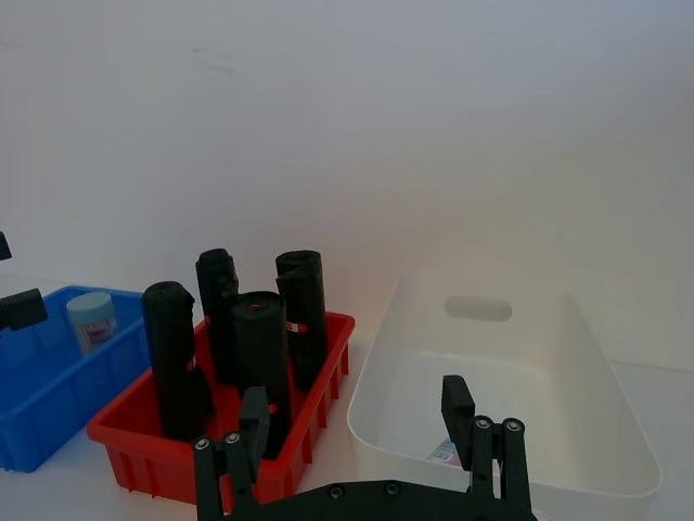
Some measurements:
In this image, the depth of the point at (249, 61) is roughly 53 cm.
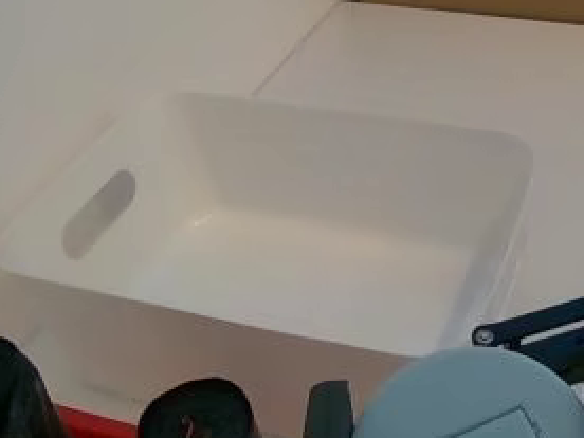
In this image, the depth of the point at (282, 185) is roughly 65 cm.
